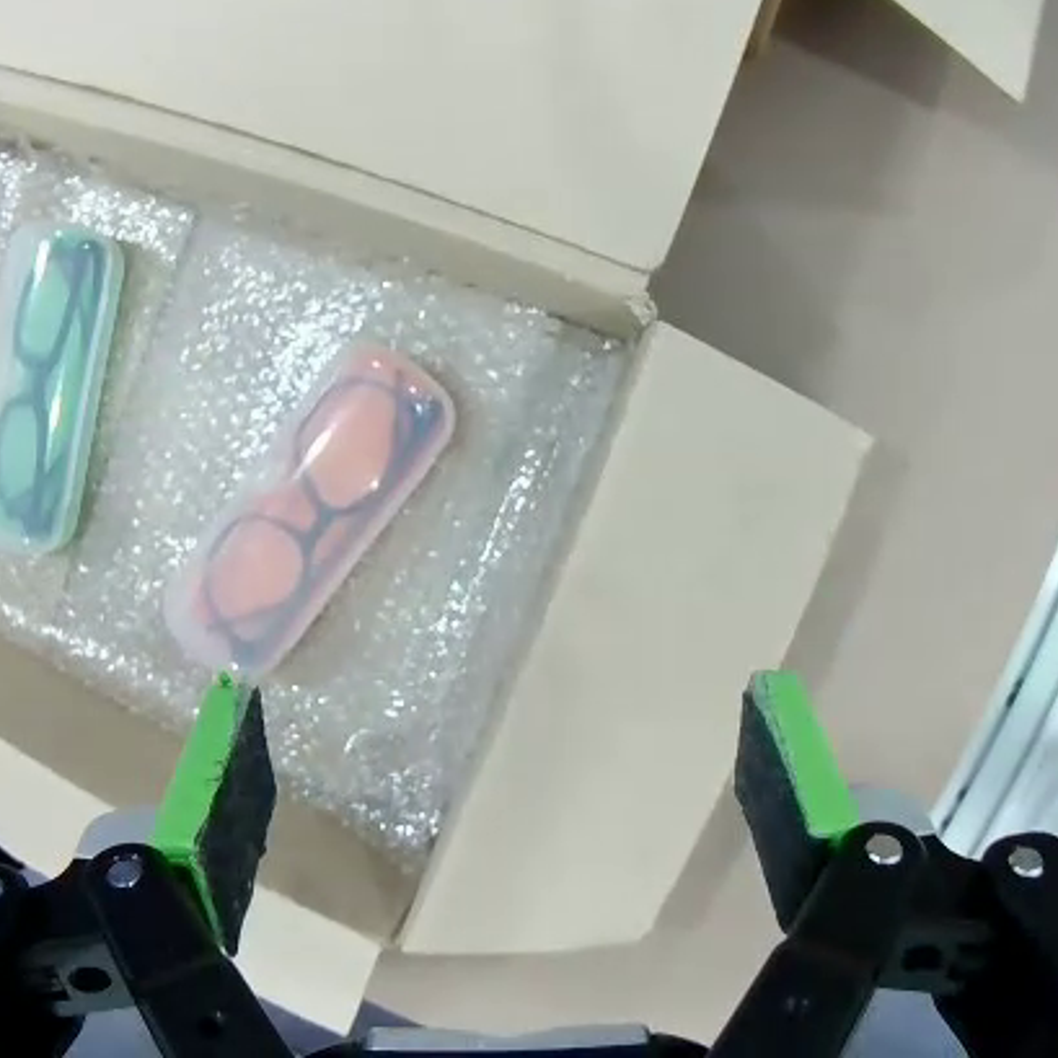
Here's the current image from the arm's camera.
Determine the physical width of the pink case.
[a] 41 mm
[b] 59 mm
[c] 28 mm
b
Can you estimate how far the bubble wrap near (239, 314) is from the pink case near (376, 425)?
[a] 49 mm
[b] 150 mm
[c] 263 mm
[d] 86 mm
d
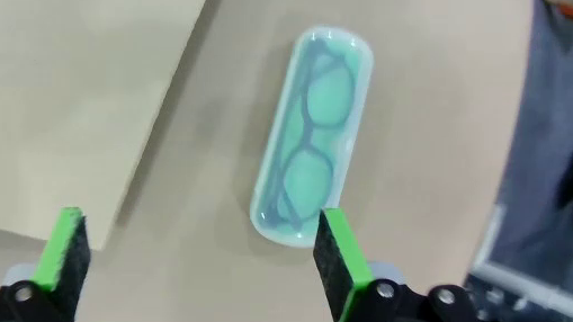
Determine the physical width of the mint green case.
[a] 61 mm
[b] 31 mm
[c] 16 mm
a
